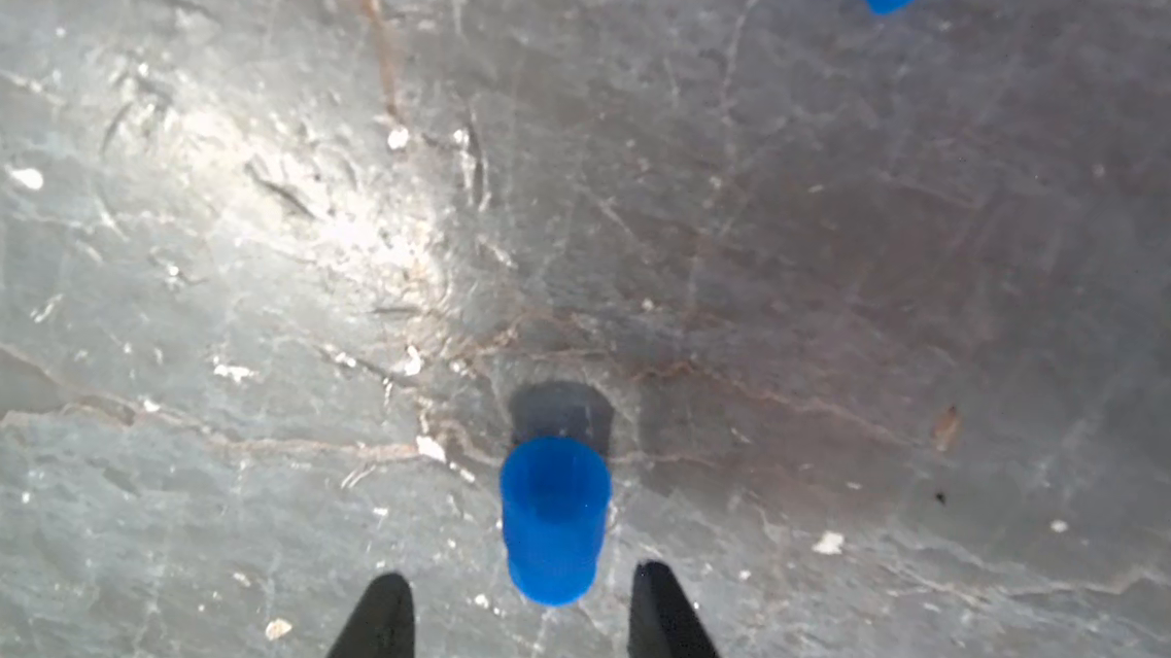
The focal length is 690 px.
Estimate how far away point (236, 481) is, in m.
0.120
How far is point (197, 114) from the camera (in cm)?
9.5
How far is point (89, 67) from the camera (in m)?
0.094
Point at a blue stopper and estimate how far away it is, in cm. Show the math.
Position in the image: (551, 475)
Opposite edges: (503, 521), (606, 521)
Size in the image = 606 − 503 = 103 px
Physical size ≈ 1.5 cm
Distance = focal length × physical size ÷ size in the image = 690 × 1.5 ÷ 103 = 10.0 cm
